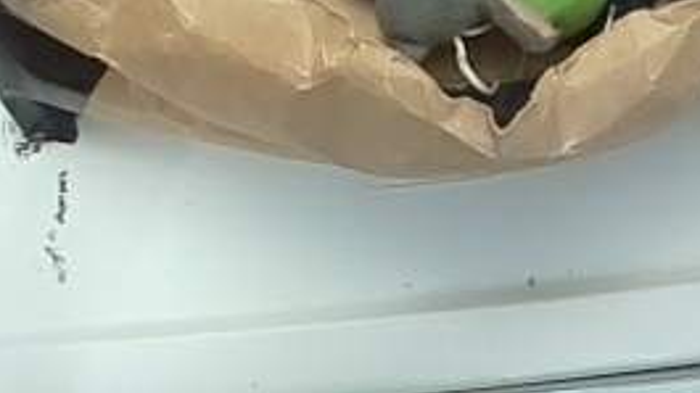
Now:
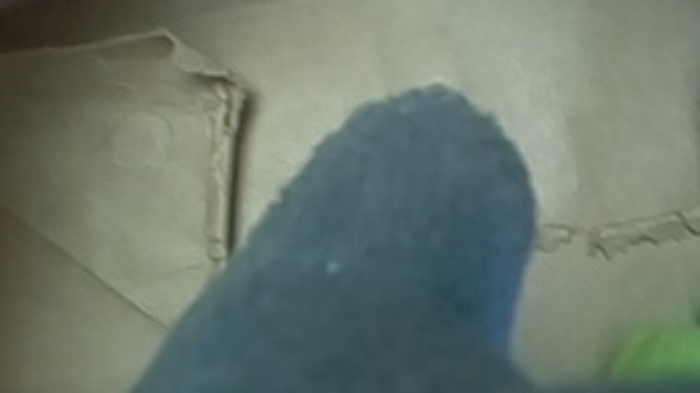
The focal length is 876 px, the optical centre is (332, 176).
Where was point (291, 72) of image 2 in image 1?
out of view
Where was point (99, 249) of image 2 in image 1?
out of view
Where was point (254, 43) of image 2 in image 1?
out of view
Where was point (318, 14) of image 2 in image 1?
out of view
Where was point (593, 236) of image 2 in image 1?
out of view
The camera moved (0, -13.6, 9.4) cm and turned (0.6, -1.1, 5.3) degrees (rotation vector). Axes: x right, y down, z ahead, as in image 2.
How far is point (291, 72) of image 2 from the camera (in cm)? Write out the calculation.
Same point in image 1: out of view, so can't triangulate
Depth by eye ≈ 19.5 cm
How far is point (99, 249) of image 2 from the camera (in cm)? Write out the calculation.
Same point in image 1: out of view, so can't triangulate
Depth by eye ≈ 19.3 cm
